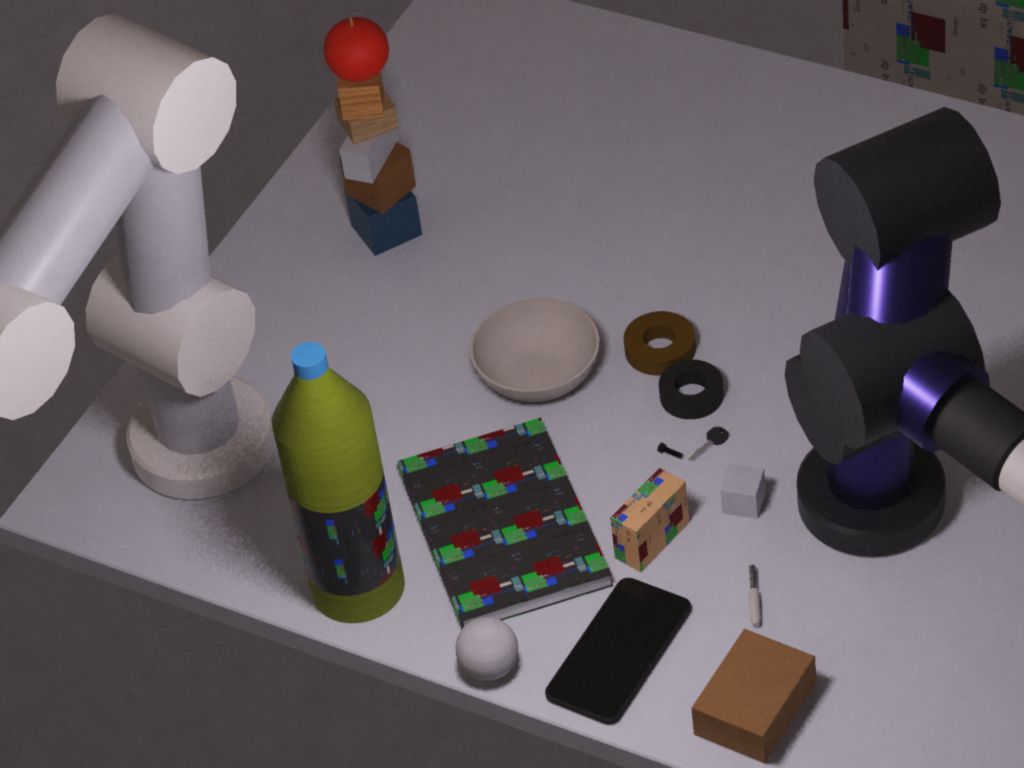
**Question:** How far does the ball @ (486,648) lie from the point of view of this shot, in cm?
**Answer:** It's about 269 centimetres away.

**Question:** How much more remote from the camera is pixel (397,66) than pixel (139,311), in cm?
**Answer:** It's 54 centimetres farther away.

**Question:** Camera distance of the box @ (754,695), in cm?
**Answer:** Around 263 centimetres.

